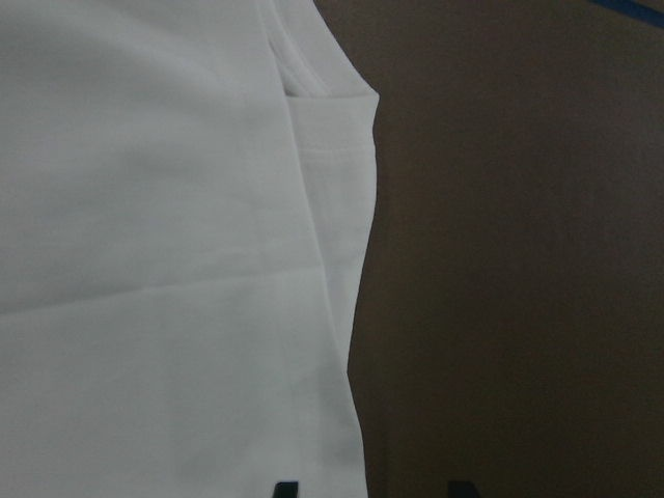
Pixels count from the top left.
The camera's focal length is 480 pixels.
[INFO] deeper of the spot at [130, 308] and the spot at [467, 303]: the spot at [467, 303]
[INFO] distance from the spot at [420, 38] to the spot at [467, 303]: 0.12 m
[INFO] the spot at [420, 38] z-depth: 0.22 m
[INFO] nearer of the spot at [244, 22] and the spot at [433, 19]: the spot at [244, 22]
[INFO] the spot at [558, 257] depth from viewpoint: 0.24 m
